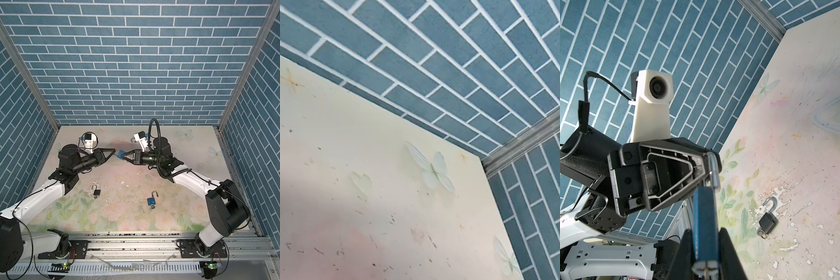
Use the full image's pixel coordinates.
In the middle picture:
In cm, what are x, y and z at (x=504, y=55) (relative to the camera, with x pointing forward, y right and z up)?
(63.7, 14.4, 12.7)

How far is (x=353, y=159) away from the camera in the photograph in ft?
1.72

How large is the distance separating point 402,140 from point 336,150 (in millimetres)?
149

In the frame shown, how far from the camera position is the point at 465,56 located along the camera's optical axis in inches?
24.27

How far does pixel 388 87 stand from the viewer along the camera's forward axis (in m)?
0.63

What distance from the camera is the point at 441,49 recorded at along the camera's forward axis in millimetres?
595

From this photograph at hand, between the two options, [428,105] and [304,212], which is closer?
[304,212]

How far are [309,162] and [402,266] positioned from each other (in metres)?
0.16

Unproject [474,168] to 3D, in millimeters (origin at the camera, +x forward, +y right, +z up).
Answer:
(806, 119, -59)

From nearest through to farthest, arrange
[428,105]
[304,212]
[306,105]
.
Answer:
[304,212] → [306,105] → [428,105]

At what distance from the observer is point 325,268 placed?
391mm

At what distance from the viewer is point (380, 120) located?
622 millimetres

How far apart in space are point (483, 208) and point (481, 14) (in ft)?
1.11

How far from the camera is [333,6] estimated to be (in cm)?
50.8

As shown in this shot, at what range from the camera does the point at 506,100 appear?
735 mm

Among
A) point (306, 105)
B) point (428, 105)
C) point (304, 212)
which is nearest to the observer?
point (304, 212)

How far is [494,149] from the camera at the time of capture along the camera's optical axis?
2.880ft

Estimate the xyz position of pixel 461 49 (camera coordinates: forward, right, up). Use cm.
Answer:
(60.3, 6.9, 12.3)

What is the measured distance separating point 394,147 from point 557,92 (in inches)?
14.49

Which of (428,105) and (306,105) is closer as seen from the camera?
(306,105)

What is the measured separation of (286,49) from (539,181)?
546 mm
